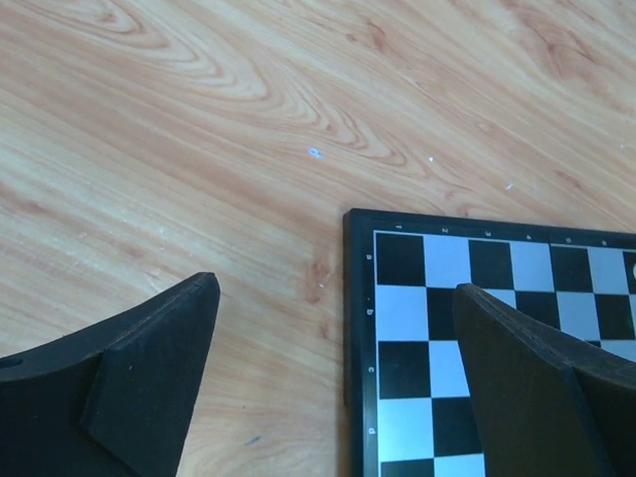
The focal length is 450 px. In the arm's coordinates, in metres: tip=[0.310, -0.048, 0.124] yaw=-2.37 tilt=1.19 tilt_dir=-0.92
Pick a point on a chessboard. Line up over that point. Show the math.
Chessboard: at (551, 270)
Where the gripper would land: (277, 322)
Gap right in the image ≈ 0.178 m
Gap up in the image ≈ 0.040 m
Image right, in the arm's axes = (cos(yaw), sin(yaw)) = (cos(-2.37), sin(-2.37)) = (-0.717, -0.697)
Image up, in the arm's axes = (-sin(yaw), cos(yaw)) = (0.697, -0.717)
Move = gap right × image right + gap up × image up = 0.178 × (-0.717, -0.697) + 0.040 × (0.697, -0.717) = (-0.100, -0.153) m
Goal = tip + move = (0.310, -0.048) + (-0.100, -0.153) = (0.210, -0.201) m
Length of the move = √((-0.100)² + (-0.153)²) = 0.183 m
Lined up already (within 0.02 m)? 0.183 ≥ 0.02, so no
